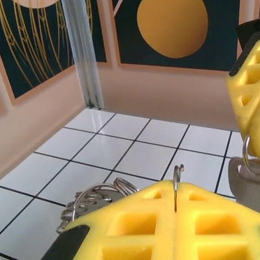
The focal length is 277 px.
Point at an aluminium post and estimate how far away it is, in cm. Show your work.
Pixel: (77, 17)
Edge pixels: (66, 19), (87, 15)
Apparent size = sqrt((87 - 66)^2 + (19 - 15)^2) = 21 px
True size ≈ 5.5 cm
Distance from the camera = focal length * true size / apparent size = 277 * 5.5 / 21 = 72.5 cm
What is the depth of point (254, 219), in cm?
6.7
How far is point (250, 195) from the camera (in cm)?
11.1
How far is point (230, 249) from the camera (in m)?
0.06
